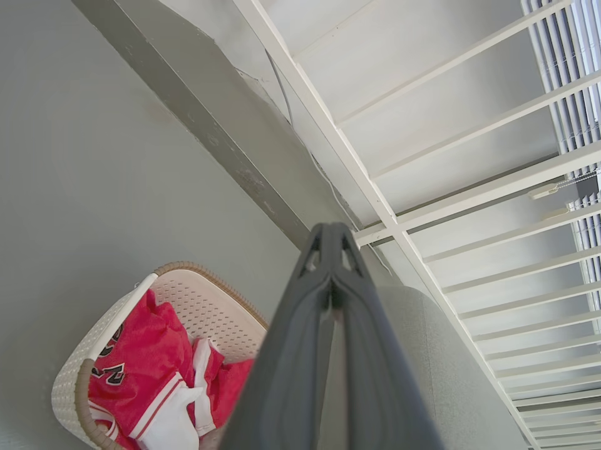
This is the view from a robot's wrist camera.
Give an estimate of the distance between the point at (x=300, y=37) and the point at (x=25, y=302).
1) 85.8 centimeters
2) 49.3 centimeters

1) 85.8 centimeters

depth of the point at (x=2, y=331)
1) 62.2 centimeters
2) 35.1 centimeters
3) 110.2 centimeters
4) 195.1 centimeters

2) 35.1 centimeters

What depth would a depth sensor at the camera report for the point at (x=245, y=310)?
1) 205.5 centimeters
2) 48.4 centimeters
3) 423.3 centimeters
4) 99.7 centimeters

2) 48.4 centimeters

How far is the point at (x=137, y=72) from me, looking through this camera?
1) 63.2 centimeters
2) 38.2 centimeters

1) 63.2 centimeters

